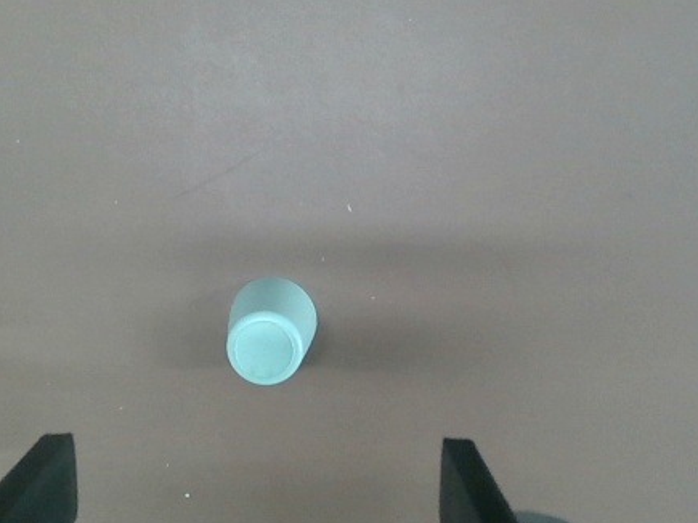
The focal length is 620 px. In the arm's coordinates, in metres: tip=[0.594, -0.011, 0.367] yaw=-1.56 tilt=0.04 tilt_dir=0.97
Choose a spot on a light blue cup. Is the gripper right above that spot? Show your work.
Light blue cup: at (271, 329)
Going straight down, the gripper lands at: (303, 257)
Offset right in the image: about -0.020 m
Offset up in the image: about -0.040 m
Image right, in the arm's axes = (cos(yaw), sin(yaw)) = (cos(-1.56), sin(-1.56)) = (0.011, -1.000)
Image up, in the arm's axes = (-sin(yaw), cos(yaw)) = (1.000, 0.011)
Move = offset right * image right + offset up * image up = -0.020 * (0.011, -1.000) + (-0.040) * (1.000, 0.011) = (-0.040, 0.020) m
Target = tip + move = (0.594, -0.011) + (-0.040, 0.020) = (0.554, 0.009) m
Distance to move = sqrt((-0.040)^2 + 0.020^2) = 0.045 m
Lined up (within 0.02 m)? 0.045 >= 0.02, so no
